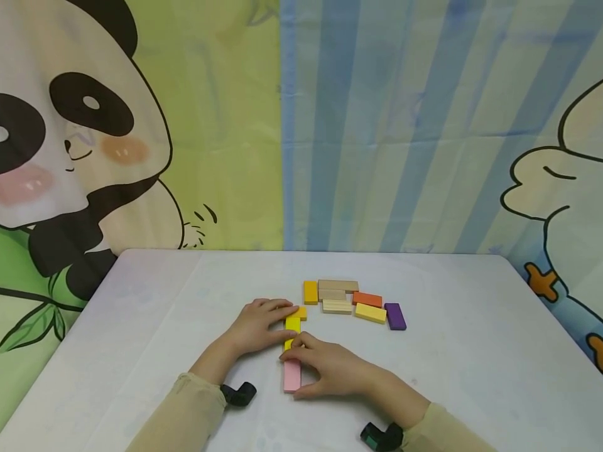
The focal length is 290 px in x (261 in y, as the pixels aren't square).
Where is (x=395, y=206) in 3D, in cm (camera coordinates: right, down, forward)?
(21.1, -4.9, 69.9)

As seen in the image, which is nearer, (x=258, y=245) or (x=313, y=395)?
(x=313, y=395)

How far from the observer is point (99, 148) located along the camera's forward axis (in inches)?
22.62

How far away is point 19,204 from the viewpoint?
481 mm

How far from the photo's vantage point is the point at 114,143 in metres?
0.564

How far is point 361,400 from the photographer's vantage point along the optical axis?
0.470m

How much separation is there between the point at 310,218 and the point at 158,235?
0.400 metres

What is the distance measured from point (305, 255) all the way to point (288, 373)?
0.331 metres

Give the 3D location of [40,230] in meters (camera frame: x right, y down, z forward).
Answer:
(-0.504, 0.010, 0.516)

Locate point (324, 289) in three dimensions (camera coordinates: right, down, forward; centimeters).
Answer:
(5.0, 16.0, 67.3)

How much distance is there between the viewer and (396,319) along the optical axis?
62.0 centimetres

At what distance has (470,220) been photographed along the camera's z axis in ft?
2.452

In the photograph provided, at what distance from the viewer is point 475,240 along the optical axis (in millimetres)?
789

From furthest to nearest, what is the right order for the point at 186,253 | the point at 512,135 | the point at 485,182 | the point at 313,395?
the point at 186,253 > the point at 485,182 > the point at 512,135 > the point at 313,395

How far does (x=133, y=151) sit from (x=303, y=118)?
13.88 inches

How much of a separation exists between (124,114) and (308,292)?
0.550 metres

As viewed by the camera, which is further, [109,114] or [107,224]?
[107,224]

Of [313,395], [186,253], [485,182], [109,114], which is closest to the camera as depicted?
[313,395]

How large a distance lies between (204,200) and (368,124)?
0.385m

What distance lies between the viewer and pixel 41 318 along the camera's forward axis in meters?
0.494

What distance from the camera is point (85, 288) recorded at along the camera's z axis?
62.8 cm

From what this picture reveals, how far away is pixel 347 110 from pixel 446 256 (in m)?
0.507
